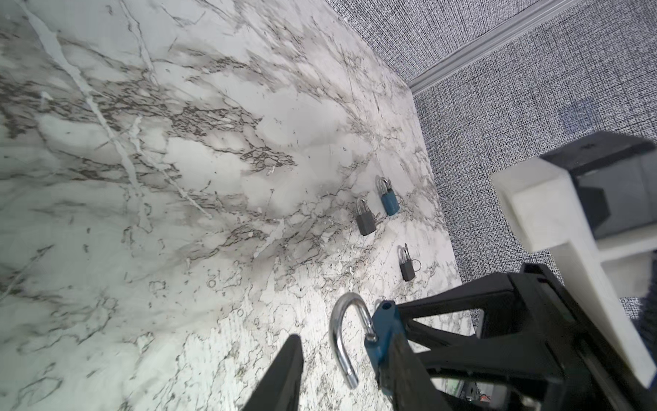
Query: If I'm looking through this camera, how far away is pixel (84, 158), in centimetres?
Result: Somewhere near 15.3 centimetres.
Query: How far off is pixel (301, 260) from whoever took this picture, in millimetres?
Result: 253 millimetres from the camera.
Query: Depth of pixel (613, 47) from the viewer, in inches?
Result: Around 20.8 inches.
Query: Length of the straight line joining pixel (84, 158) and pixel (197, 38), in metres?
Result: roughly 0.140 metres
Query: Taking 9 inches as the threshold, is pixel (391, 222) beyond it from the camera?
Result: Yes.
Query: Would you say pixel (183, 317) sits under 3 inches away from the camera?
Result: No.
